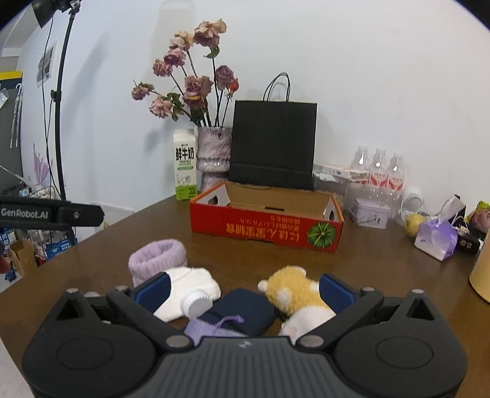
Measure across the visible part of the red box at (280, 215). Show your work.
Physical size: about 32.3 cm
Edges: (190, 202), (342, 225)
Size in pixels = sqrt((342 - 190)^2 + (225 - 202)^2) = 154 px
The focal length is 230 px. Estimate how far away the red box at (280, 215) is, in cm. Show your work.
Depth = focal length * physical size / size in pixels = 230 * 32.3 / 154 = 48.2 cm
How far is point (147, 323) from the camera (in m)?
0.063
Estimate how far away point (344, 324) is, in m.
0.063
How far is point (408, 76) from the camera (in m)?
0.491
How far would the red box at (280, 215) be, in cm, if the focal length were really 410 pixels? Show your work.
Depth = focal length * physical size / size in pixels = 410 * 32.3 / 154 = 86.0 cm
